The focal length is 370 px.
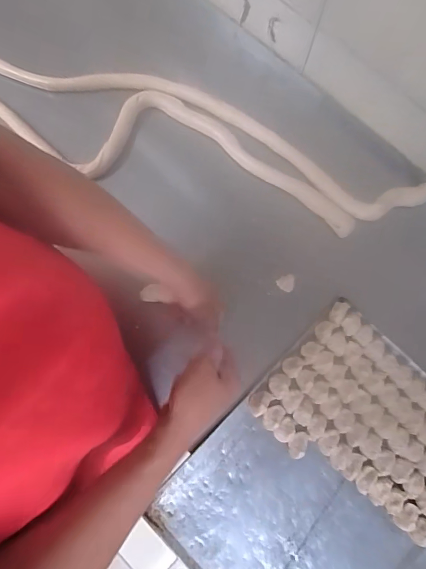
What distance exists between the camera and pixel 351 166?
0.763 metres

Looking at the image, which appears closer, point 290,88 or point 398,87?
point 398,87

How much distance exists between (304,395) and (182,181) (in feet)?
1.430

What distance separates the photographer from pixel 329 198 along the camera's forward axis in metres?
0.652

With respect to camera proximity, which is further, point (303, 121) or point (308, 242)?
point (303, 121)

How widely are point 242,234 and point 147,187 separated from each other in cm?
20.5

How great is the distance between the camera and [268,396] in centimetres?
56.1

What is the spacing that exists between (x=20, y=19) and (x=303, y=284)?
91.2cm

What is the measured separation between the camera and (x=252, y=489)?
0.557m

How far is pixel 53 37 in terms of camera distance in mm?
910

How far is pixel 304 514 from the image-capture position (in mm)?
556

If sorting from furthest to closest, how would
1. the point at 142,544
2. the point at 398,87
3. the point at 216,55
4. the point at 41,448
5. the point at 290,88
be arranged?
1. the point at 142,544
2. the point at 216,55
3. the point at 290,88
4. the point at 398,87
5. the point at 41,448

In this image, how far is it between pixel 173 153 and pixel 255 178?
0.164 metres

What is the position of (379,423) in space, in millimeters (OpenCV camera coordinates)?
(253, 211, 565)

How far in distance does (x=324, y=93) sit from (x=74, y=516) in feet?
2.485

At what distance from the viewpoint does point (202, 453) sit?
22.08 inches

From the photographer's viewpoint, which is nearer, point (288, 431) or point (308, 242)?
point (288, 431)

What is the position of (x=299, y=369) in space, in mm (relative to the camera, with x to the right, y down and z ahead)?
(132, 129, 570)

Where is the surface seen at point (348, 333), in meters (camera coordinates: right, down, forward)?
(0.216, 0.079, 0.595)

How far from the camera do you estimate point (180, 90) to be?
2.274 feet

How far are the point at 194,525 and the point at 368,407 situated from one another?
0.312 m

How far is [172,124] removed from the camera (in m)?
0.700

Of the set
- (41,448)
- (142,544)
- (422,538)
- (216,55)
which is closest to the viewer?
(41,448)
